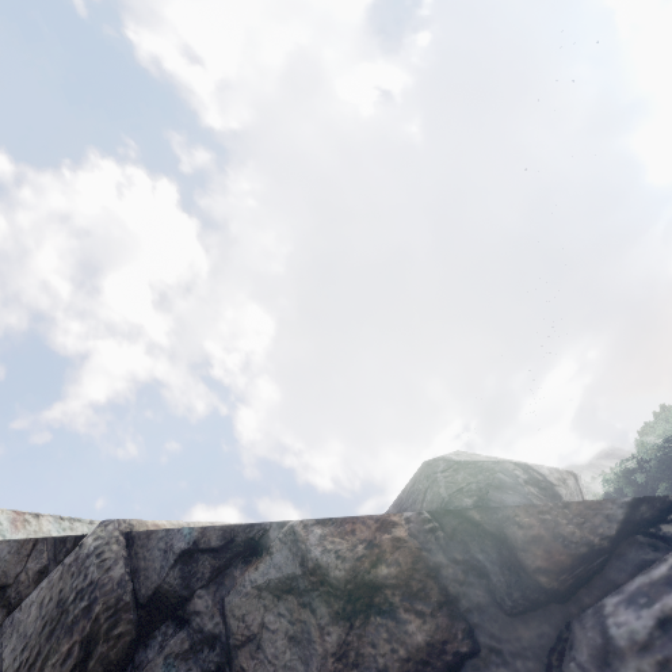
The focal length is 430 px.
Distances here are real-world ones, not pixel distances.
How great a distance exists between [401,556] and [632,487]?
42.5 meters

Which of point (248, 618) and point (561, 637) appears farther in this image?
point (248, 618)

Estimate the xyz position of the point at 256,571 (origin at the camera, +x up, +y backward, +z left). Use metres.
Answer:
(-0.63, -1.11, 0.21)

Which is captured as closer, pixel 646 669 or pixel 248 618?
pixel 646 669

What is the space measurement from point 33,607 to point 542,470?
176 centimetres

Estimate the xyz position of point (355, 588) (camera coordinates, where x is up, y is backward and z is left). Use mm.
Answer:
(-585, -951, -45)

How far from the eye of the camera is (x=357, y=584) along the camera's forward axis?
0.95m

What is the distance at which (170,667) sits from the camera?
3.69 ft

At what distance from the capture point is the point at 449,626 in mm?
822

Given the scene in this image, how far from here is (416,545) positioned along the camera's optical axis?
922mm

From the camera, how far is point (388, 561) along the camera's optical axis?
3.08ft

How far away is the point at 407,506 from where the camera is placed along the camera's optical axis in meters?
1.20

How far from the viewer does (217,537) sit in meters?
1.23

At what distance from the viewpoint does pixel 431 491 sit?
1108 mm

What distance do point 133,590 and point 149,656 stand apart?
0.21m

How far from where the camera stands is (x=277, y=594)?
41.3 inches

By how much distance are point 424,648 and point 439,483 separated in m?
0.37

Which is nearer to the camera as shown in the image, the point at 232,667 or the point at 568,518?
the point at 568,518

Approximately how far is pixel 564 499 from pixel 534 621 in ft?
1.07

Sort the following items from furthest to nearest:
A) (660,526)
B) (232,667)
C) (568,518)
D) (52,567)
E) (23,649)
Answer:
(52,567)
(23,649)
(232,667)
(568,518)
(660,526)

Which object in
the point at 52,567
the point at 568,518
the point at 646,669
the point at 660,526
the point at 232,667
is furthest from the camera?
the point at 52,567

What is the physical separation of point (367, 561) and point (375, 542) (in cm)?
5

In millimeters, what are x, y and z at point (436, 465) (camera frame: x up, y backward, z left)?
(-364, -1157, -274)
